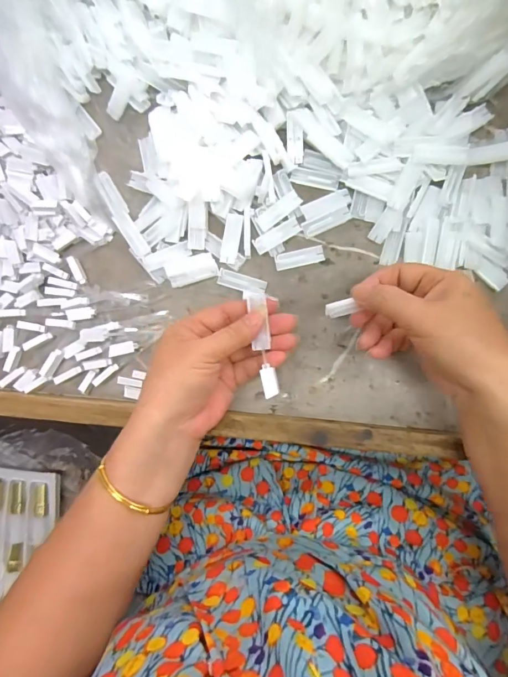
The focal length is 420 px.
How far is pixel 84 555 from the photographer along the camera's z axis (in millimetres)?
270

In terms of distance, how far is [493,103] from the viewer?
0.343 metres

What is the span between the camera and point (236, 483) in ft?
1.320

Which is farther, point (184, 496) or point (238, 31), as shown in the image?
point (184, 496)

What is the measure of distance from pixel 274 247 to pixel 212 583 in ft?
0.843

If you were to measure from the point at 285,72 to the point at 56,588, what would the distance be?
40.7 centimetres

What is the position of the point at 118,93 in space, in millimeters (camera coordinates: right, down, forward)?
(-120, -218, 370)

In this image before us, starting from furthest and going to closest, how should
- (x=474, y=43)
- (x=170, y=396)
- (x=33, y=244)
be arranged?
(x=33, y=244) > (x=474, y=43) > (x=170, y=396)

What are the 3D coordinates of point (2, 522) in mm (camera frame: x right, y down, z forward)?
(-336, 246, 554)

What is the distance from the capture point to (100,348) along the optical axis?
1.187 ft

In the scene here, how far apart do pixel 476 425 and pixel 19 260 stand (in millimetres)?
392

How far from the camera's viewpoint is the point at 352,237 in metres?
0.355

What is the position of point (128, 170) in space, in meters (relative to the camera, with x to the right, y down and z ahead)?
(-0.115, -0.154, 0.379)

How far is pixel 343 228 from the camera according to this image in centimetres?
35.8

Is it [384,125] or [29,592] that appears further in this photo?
[384,125]

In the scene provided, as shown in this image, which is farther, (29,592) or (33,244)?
(33,244)

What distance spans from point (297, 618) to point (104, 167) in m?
0.379

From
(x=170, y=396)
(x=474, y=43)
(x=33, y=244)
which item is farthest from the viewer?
(x=33, y=244)

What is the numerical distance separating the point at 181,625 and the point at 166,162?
33.0 centimetres

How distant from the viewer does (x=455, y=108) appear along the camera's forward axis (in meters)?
0.333

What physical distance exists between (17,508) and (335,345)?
0.486 meters

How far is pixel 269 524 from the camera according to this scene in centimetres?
34.9

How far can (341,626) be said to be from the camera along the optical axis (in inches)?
8.51
